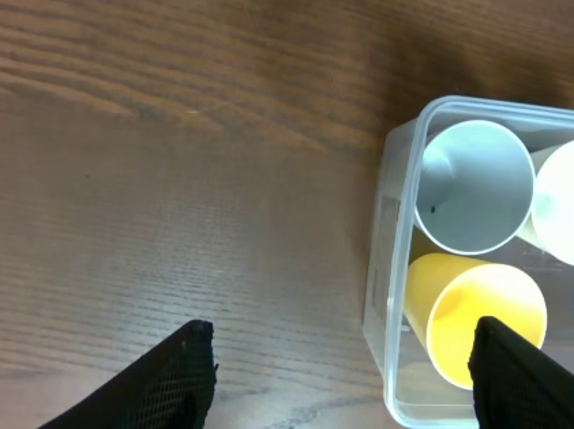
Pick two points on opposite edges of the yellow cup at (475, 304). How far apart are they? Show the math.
True size ≈ 7.6 cm
Edge pixels: (419, 339), (526, 274)
Size in pixels = sqrt((526 - 419)^2 + (339 - 274)^2) = 125 px
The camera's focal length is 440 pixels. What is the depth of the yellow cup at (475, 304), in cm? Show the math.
Distance from the camera = focal length * true size / size in pixels = 440 * 7.6 / 125 = 26.8 cm
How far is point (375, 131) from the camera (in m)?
0.334
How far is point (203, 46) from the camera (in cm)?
30.7
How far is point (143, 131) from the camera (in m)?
0.303
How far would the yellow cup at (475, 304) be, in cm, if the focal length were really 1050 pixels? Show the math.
Distance from the camera = focal length * true size / size in pixels = 1050 * 7.6 / 125 = 63.8 cm
